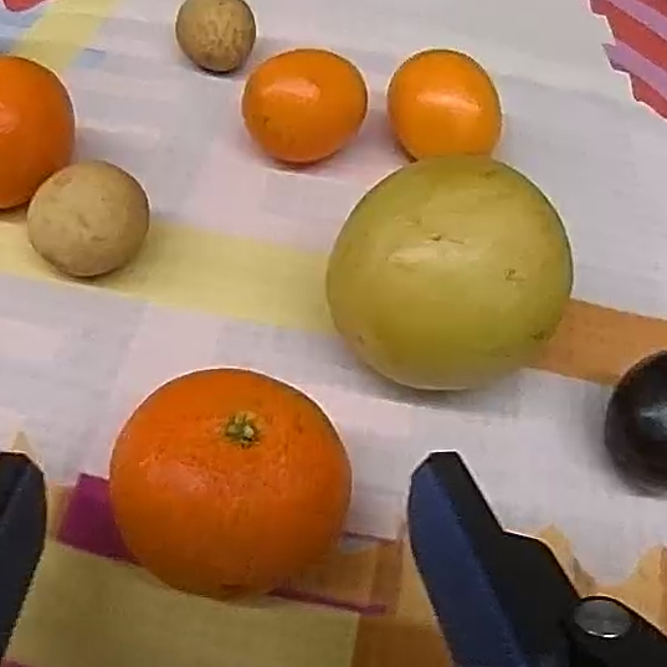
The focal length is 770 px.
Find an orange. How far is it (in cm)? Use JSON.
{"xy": [231, 473], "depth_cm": 11.5}
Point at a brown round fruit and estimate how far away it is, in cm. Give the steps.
Position in the image: (211, 25)
Edges: (175, 30), (255, 30)
Apparent size = 255 − 175 = 80 px
True size ≈ 2.5 cm
Depth = focal length × true size ÷ apparent size = 770 × 2.5 ÷ 80 = 24.1 cm
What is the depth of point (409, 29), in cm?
26.7
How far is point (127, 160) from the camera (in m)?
0.210
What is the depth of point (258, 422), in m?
0.120
